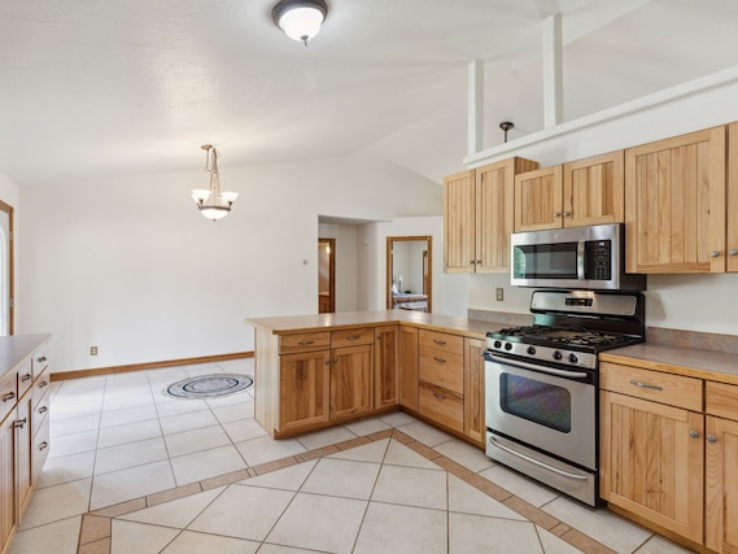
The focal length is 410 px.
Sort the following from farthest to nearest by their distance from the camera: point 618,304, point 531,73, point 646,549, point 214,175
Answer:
point 214,175
point 531,73
point 618,304
point 646,549

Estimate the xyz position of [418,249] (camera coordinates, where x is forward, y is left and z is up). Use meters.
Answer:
(8.32, -0.99, 0.55)

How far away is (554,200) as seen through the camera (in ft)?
9.13

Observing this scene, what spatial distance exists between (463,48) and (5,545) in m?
4.01

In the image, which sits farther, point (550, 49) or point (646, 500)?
point (550, 49)

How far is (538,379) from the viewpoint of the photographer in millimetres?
2478

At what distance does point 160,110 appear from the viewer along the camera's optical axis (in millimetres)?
3050

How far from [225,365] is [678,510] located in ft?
16.7

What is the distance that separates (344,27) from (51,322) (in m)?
4.85

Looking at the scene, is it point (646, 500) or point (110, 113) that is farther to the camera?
point (110, 113)

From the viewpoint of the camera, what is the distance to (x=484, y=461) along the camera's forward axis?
9.28 ft

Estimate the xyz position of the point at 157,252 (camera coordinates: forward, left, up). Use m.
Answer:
(5.49, 2.85, 0.33)

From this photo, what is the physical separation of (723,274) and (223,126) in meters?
3.86

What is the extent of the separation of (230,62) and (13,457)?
2.40 metres

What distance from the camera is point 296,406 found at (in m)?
3.16

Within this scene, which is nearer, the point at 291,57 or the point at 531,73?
the point at 291,57

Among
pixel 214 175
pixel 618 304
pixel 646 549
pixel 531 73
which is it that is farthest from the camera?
pixel 214 175

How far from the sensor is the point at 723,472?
70.3 inches

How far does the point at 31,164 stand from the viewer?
3836 millimetres

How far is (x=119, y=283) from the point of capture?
5.25 m

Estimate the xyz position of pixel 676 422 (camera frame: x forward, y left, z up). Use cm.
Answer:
(192, -142, -67)

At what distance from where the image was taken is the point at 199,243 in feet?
18.9

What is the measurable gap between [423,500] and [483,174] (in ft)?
7.74
